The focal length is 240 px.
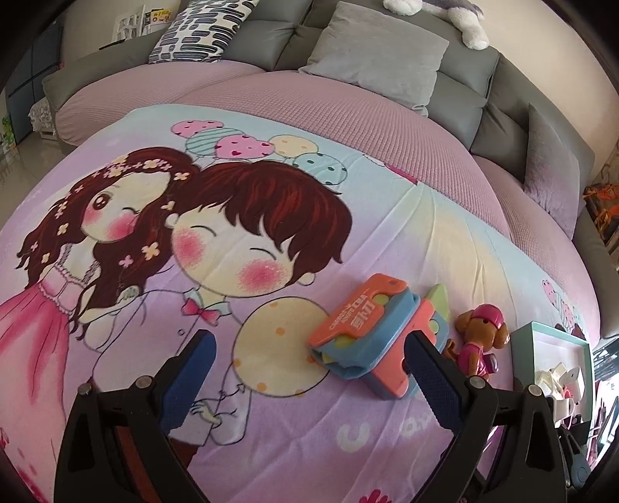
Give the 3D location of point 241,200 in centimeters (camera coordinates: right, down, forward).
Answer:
(-5.3, -5.3, 18.0)

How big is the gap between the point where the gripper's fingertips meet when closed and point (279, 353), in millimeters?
24

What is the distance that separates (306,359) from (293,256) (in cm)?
7.0

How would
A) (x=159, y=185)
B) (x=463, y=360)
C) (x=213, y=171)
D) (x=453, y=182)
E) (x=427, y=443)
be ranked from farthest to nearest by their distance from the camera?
(x=453, y=182), (x=213, y=171), (x=159, y=185), (x=463, y=360), (x=427, y=443)

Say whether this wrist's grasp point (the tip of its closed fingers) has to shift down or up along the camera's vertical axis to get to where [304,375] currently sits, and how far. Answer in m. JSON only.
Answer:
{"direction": "down", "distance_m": 0.029}

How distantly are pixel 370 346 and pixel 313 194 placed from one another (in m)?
0.140

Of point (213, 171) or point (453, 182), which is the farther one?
point (453, 182)

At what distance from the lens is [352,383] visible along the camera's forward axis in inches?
5.20

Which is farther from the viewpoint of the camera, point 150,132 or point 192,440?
point 150,132

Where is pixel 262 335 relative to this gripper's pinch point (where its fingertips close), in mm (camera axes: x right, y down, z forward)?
(-27, 6, 6)

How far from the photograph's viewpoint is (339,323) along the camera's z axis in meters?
0.131

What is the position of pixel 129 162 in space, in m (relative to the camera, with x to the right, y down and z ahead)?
(-0.183, -0.107, 0.174)

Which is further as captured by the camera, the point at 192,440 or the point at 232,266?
the point at 232,266

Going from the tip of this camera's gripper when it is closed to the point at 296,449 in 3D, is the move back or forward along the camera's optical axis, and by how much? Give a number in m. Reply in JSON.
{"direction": "back", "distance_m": 0.029}

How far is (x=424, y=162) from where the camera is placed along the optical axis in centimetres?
34.1

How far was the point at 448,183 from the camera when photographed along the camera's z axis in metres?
0.333

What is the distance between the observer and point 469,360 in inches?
5.20

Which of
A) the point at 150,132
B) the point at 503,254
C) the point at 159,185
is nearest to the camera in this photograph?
the point at 159,185

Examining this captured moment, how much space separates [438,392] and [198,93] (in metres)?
0.571

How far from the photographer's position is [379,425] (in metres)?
0.118

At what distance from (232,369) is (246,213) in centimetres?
11.3

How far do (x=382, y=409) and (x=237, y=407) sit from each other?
87mm

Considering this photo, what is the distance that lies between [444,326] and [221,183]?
21.0 centimetres

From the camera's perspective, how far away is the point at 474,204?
332 mm

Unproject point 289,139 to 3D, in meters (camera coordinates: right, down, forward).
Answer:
(-0.023, -0.153, 0.257)

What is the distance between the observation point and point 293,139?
26.0cm

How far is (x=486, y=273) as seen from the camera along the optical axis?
0.213m
